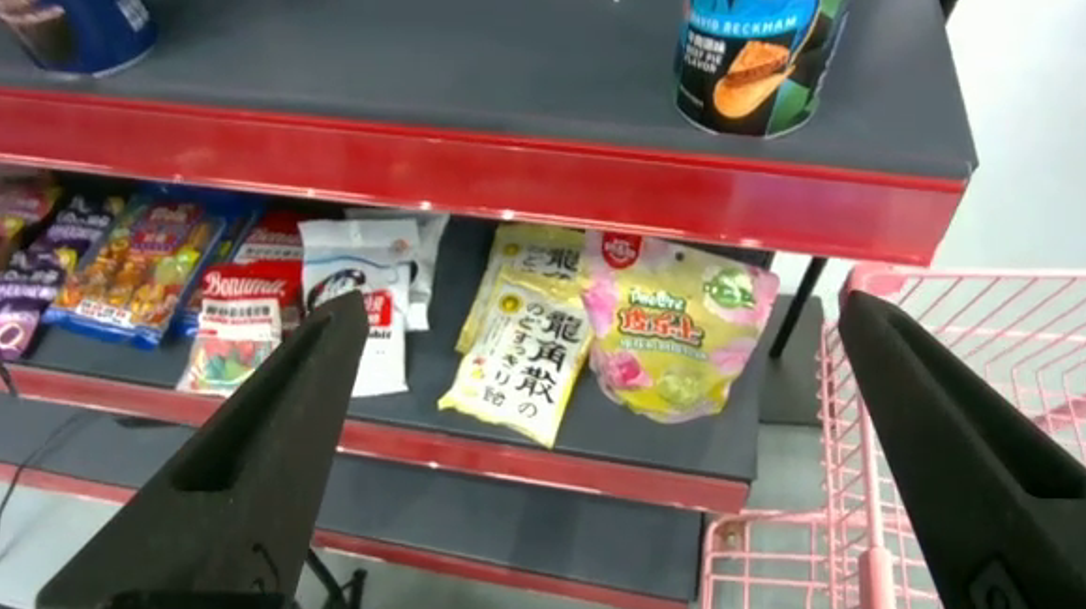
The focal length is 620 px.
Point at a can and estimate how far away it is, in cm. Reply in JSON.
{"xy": [756, 40], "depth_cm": 22.0}
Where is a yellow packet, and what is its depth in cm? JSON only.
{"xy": [524, 360], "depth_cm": 66.0}
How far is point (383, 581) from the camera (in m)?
1.085
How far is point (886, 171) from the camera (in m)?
0.254
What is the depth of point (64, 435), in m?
1.134
